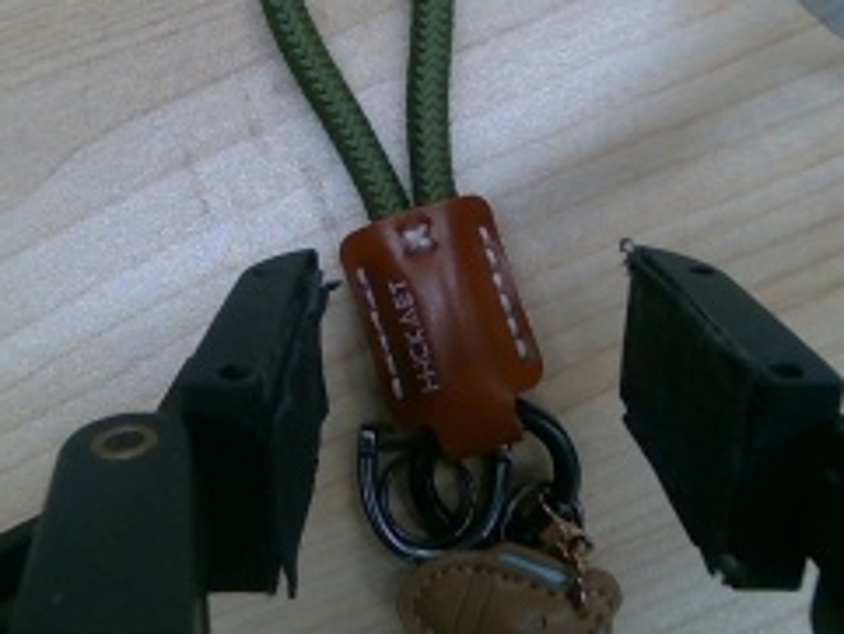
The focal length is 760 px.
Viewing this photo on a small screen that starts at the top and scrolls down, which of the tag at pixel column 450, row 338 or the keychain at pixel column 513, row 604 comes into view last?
The keychain.
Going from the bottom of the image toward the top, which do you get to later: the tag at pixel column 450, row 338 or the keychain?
The tag.
